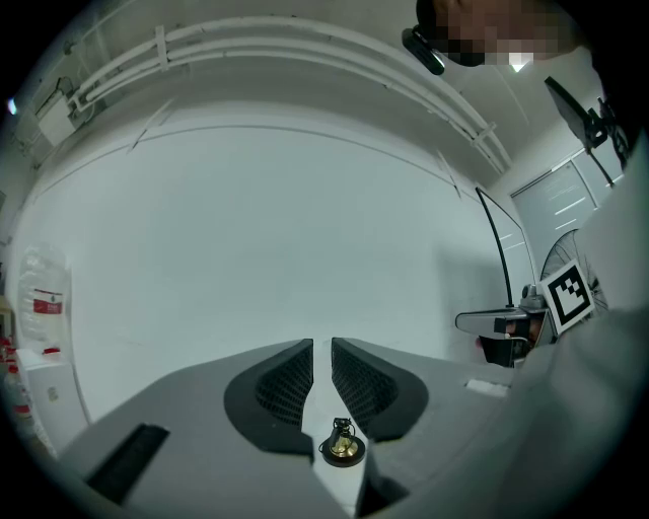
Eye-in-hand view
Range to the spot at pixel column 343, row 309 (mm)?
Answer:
511 mm.
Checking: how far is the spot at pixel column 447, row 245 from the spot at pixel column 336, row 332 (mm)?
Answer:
820 mm.
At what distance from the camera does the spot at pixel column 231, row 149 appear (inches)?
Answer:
23.9 in.
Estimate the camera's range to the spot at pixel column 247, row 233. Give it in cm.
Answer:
51.0 cm.
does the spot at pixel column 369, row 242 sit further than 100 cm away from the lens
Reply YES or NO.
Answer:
NO.
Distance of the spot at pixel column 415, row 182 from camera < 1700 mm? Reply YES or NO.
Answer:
YES.
